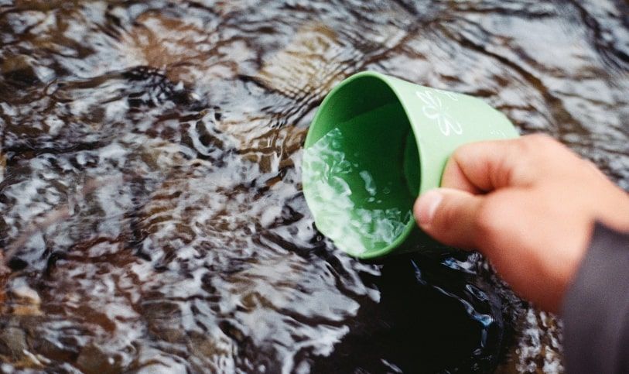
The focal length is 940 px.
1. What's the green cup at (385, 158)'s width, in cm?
My estimate is 8.7 centimeters.
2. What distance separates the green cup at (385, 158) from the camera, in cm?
It's about 47.0 centimeters away.
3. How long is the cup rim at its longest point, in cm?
close to 7.4 centimeters
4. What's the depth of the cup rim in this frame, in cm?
36.4 centimeters.
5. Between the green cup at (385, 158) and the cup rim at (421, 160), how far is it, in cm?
~10.7 centimeters
